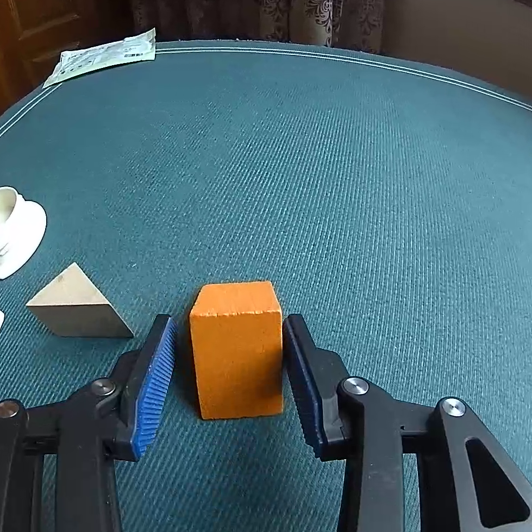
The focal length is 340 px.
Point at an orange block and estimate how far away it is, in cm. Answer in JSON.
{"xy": [234, 320], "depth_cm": 10.5}
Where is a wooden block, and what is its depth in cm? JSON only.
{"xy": [71, 306], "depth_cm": 11.0}
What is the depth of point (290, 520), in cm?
8.0
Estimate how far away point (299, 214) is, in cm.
16.7
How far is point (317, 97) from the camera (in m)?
0.247
